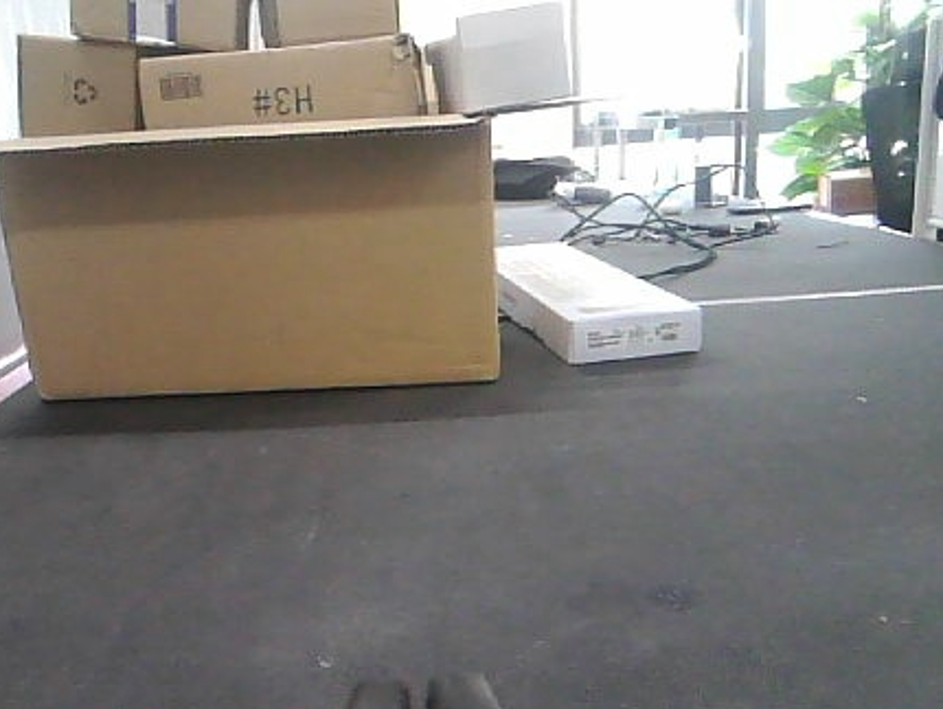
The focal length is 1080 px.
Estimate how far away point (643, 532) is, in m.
0.663
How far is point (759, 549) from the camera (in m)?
0.630
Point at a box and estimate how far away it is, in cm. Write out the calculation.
Pixel: (277, 253)
Endpoints: (12, 268), (492, 247)
Span in the image = √((492 - 12)² + (268 - 247)²) = 480 px
True span ≈ 44.9 cm
Depth = focal length · true span / span in the image = 1080 · 44.9 / 480 = 101.0 cm
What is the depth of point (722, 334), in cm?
117.9
